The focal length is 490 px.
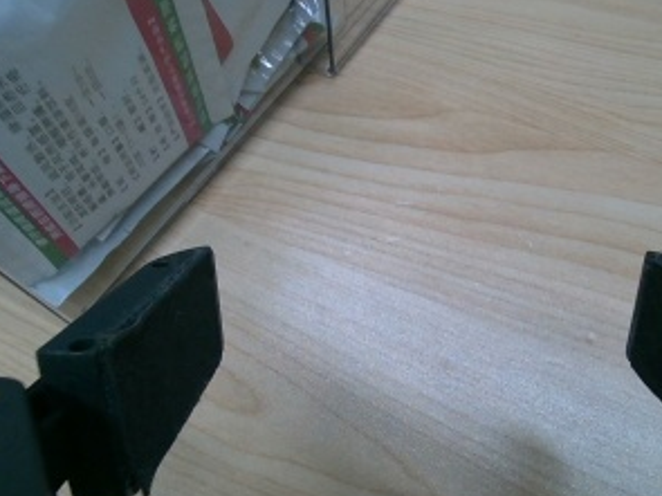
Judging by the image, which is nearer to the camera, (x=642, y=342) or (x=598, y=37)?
(x=642, y=342)

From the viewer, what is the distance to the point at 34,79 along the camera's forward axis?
10.7 cm

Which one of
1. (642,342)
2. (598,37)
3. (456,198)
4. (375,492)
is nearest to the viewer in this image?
(642,342)

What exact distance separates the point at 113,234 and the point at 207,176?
0.038m

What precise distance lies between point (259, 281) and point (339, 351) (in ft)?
0.110

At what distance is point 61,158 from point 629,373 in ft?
0.500

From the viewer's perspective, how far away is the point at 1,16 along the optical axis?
0.098 meters

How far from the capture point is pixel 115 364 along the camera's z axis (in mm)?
64

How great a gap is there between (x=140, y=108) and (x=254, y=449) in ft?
0.301

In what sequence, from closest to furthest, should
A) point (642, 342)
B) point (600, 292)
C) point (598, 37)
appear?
point (642, 342), point (600, 292), point (598, 37)

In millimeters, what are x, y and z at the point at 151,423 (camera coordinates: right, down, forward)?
(-25, 25, 71)

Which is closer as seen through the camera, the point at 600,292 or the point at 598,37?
the point at 600,292

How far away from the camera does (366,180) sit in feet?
0.556

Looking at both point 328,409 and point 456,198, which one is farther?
point 456,198

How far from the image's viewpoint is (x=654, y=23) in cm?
21.4

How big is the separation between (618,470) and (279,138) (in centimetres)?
15.0

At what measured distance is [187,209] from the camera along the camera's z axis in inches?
6.61

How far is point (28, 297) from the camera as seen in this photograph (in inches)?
6.01

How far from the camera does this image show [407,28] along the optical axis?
0.732 feet

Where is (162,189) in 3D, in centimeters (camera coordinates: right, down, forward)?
(-5.0, -1.7, 15.2)

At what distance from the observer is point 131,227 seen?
0.147 meters

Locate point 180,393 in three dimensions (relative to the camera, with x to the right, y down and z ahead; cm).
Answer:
(-2.3, 2.3, 7.9)

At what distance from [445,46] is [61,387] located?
202 millimetres
